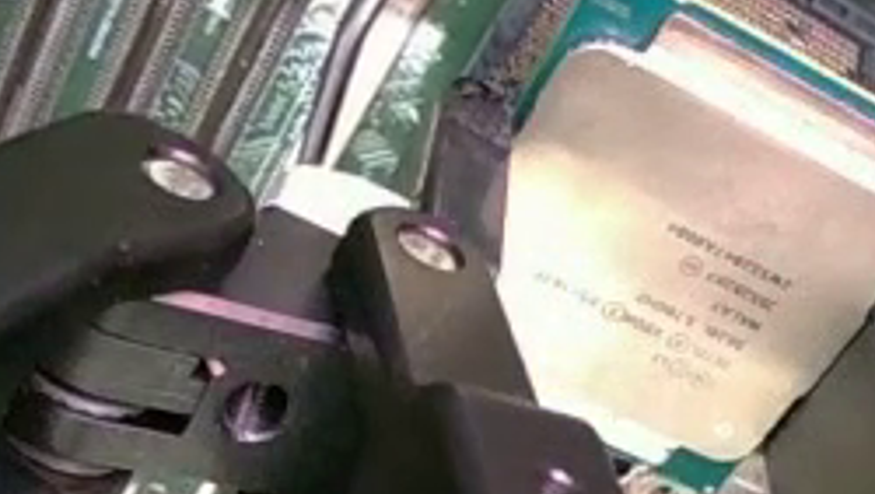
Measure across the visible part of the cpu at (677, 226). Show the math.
Real size ≈ 4.3 cm
Edges: (516, 136), (857, 328)
Size in the image = √((857 − 516)² + (328 − 136)²) = 391 px
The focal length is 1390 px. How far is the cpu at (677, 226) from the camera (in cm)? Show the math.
Distance from the camera = focal length × real size ÷ size in the image = 1390 × 4.3 ÷ 391 = 15.3 cm
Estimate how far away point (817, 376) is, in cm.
15.7
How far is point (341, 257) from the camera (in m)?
0.118
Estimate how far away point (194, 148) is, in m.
0.112
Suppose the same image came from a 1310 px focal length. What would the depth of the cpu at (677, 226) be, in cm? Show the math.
Distance from the camera = focal length × real size ÷ size in the image = 1310 × 4.3 ÷ 391 = 14.4 cm
